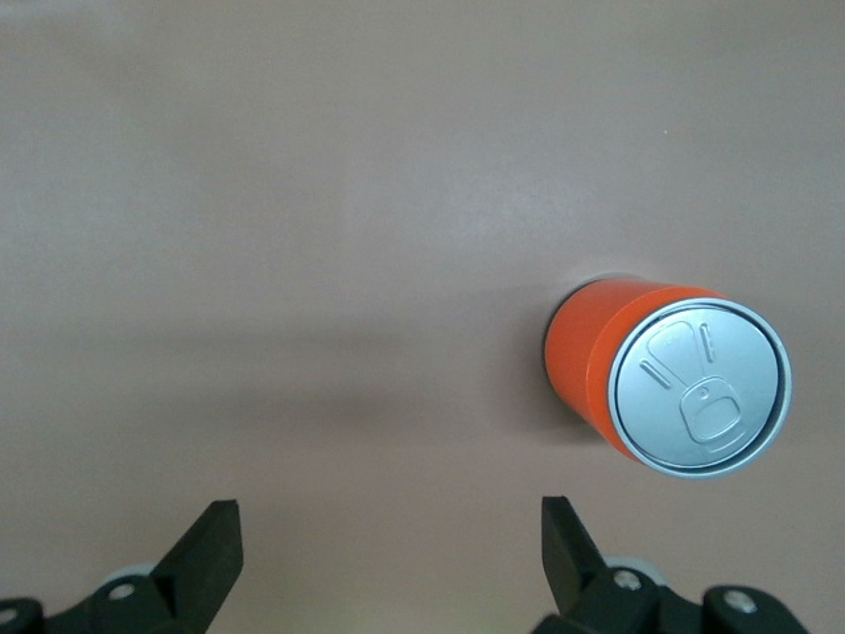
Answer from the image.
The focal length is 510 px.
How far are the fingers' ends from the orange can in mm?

About 362 millimeters

